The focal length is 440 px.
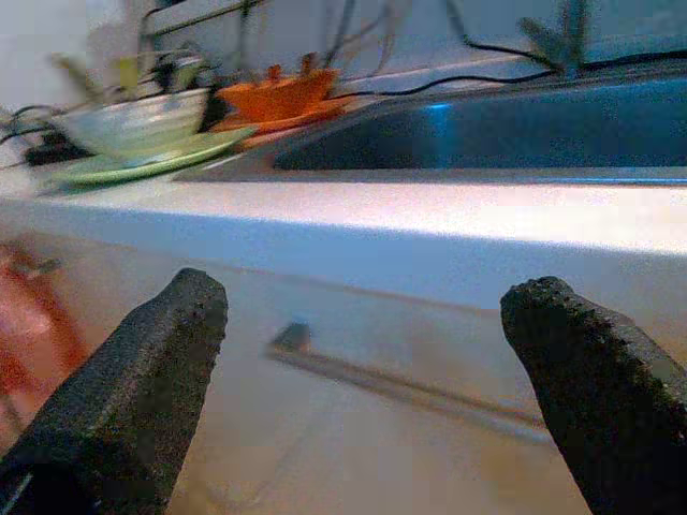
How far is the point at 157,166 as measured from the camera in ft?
1.385

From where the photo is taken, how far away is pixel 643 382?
6.4 cm

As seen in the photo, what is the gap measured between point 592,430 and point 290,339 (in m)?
0.224

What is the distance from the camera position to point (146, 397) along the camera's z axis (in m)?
0.064

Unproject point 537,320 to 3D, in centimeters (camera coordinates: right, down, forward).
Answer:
(4.1, 1.4, 9.1)

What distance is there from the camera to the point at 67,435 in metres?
0.054

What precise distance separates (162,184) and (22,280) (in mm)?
302

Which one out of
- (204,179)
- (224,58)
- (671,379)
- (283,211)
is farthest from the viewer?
(224,58)

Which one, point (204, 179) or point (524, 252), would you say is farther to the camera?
point (204, 179)

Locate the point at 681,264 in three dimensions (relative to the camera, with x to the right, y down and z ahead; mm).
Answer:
(106, 3, 135)

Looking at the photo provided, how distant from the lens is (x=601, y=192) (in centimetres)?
17.8

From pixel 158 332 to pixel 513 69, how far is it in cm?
66.4

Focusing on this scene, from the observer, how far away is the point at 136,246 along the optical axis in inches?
13.22

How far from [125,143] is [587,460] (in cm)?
48.4

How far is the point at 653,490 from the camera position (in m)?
0.063

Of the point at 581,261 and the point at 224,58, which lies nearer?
the point at 581,261

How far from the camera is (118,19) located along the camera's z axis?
95.5cm
